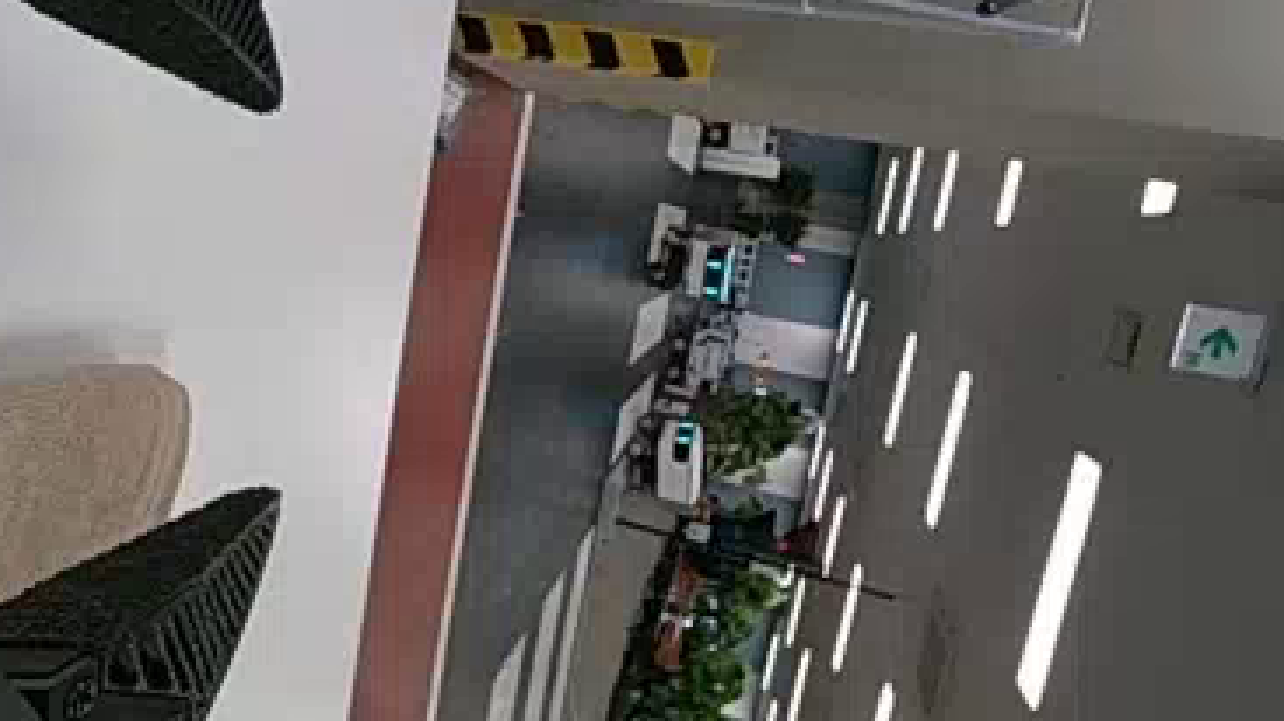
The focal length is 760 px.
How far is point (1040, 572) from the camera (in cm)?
392.4
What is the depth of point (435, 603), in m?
3.23
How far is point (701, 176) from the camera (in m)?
9.30
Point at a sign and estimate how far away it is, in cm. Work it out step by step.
Pixel: (1222, 334)
Opposite edges: (1213, 377), (1223, 308)
Size in pixels = sqrt((1223 - 1213)^2 + (377 - 308)^2) = 70 px
Real size ≈ 23.3 cm
Depth = focal length * real size / size in pixels = 760 * 23.3 / 70 = 253.0 cm
